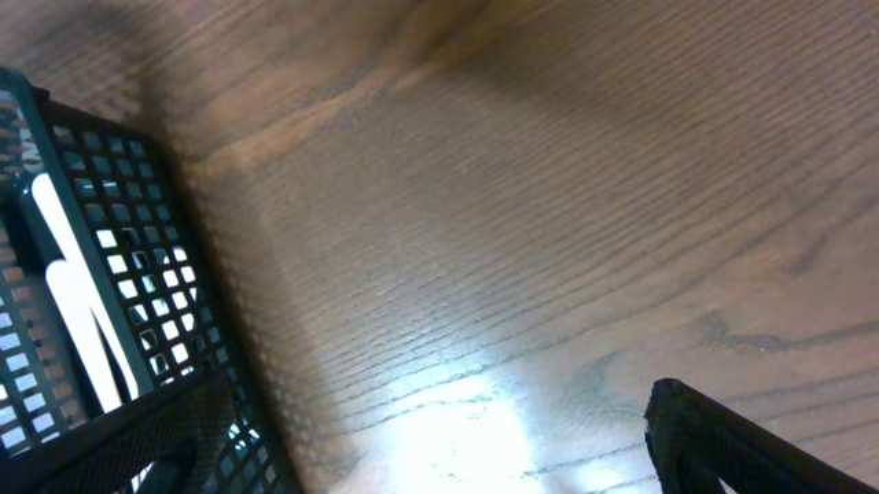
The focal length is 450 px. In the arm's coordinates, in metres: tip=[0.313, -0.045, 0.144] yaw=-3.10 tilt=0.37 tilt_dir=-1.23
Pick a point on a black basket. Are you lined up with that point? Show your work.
Black basket: pixel (84, 166)
Spot straight below the gripper: (468, 286)
Offset right in the image ≈ -0.172 m
Offset up in the image ≈ 0.061 m
Image right, in the arm's axes = (cos(yaw), sin(yaw)) = (cos(-3.10), sin(-3.10)) = (-0.999, -0.042)
Image up, in the arm's axes = (-sin(yaw), cos(yaw)) = (0.042, -0.999)
Move = offset right × image right + offset up × image up = -0.172 × (-0.999, -0.042) + 0.061 × (0.042, -0.999) = (0.174, -0.054) m
Target = tip + move = (0.313, -0.045) + (0.174, -0.054) = (0.487, -0.099) m
Length of the move = √(0.174² + (-0.054)²) = 0.182 m
Lined up (within 0.02 m)? 0.182 ≥ 0.02, so no
